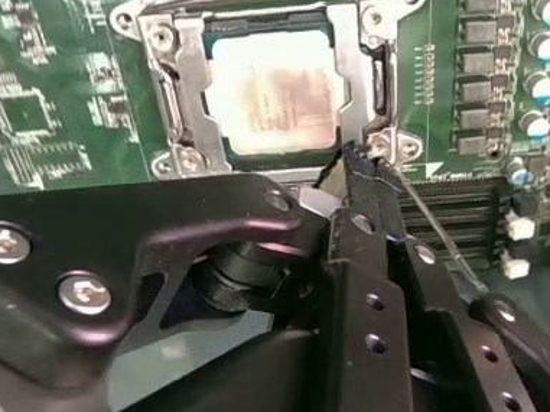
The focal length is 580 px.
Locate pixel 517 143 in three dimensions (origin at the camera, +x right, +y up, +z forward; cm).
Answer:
(9.1, 2.3, 20.9)

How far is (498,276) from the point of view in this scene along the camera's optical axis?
0.789 ft

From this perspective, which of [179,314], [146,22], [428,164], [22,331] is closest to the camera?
[22,331]

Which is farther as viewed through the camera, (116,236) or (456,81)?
(456,81)

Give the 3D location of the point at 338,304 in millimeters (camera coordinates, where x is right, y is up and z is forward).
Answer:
(10, -15, 87)

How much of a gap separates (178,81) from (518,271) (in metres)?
0.148

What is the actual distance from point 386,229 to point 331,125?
82 mm

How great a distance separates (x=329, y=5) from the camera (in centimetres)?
17.9

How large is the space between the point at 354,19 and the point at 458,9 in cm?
3.5

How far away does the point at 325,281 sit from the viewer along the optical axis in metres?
0.098

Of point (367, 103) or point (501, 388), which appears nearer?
point (501, 388)

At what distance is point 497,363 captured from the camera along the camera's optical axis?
3.46 inches

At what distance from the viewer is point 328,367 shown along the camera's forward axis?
0.074 metres

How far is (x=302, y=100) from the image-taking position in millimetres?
197

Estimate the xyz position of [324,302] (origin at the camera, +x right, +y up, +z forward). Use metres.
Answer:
(0.008, -0.016, 0.092)

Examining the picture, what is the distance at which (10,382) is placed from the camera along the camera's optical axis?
68 millimetres

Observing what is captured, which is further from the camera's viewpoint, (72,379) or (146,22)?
(146,22)

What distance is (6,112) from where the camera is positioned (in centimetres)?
21.4

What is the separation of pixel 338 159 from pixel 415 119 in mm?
64

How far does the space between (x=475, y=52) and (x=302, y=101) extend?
0.060m

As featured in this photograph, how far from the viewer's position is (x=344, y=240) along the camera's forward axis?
11.0 cm

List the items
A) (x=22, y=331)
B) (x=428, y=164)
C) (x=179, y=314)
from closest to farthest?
1. (x=22, y=331)
2. (x=179, y=314)
3. (x=428, y=164)
